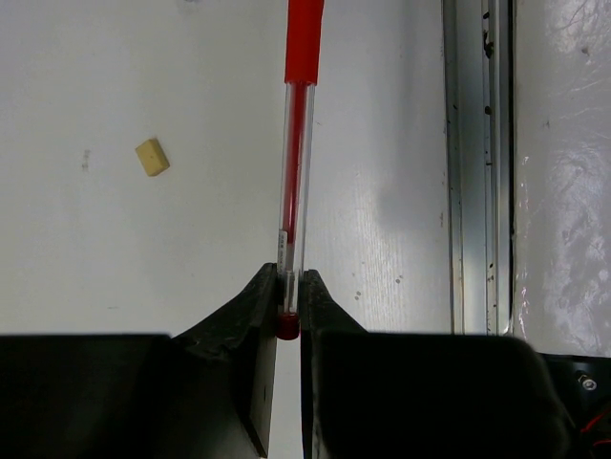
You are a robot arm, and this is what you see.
the small tan eraser_width (millimeters): 26
closest to lens, the red pen or the small tan eraser: red pen
